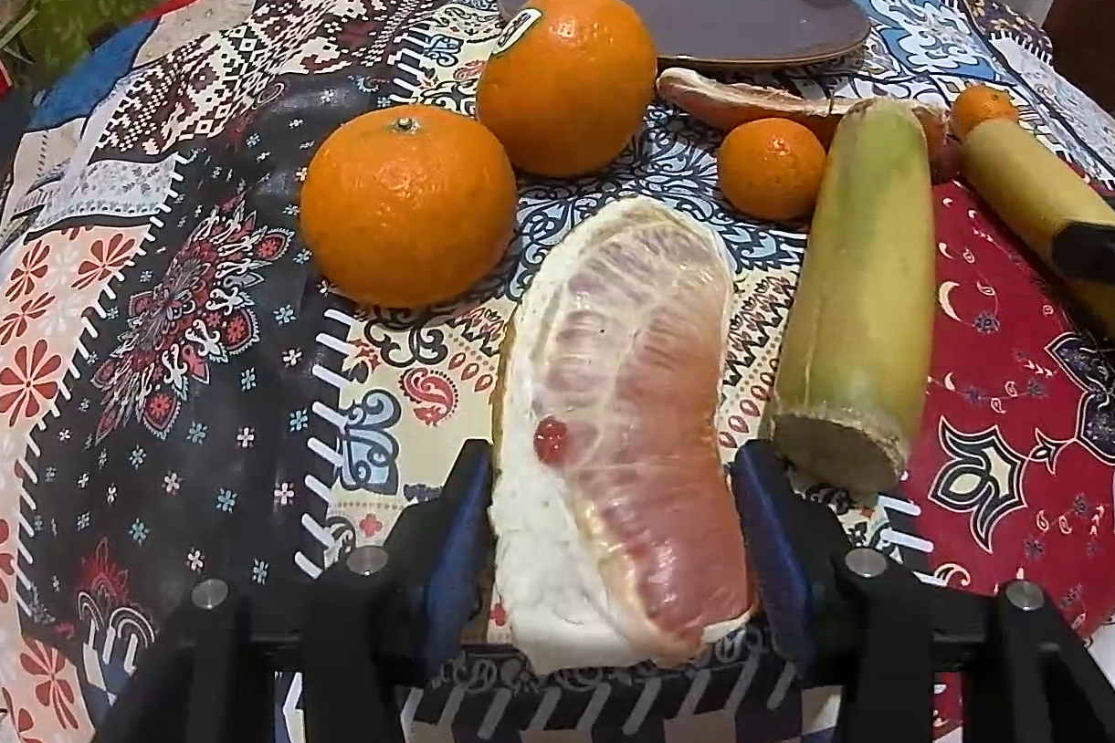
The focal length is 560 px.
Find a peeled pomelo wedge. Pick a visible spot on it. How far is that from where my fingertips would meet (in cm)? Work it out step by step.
Where the fingertips would meet: pixel (621, 458), depth: about 13.1 cm
Peeled pomelo wedge: pixel (618, 558), depth: about 9.7 cm
Ahead = object depth - fingertip depth = 9.7 - 13.1 = -3.4 cm
Right of the fingertips: about -0.1 cm
Down from the fingertips: about 1.1 cm
Distance = sqrt(ahead^2 + right^2 + down^2) = sqrt((-3.4)^2 + (-0.1)^2 + 1.1^2) = 3.6 cm
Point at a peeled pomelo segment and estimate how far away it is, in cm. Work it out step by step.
Pixel: (628, 351)
Edge pixels: (533, 439), (713, 428)
Apparent span = sqrt((713 - 533)^2 + (439 - 428)^2) = 180 px
Actual span: about 3.8 cm
Distance from the camera = focal length * actual span / apparent span = 560 * 3.8 / 180 = 11.8 cm
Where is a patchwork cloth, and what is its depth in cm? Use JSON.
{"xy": [176, 409], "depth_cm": 12.4}
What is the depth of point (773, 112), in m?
0.179
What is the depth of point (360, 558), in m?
0.075
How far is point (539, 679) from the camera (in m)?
0.096
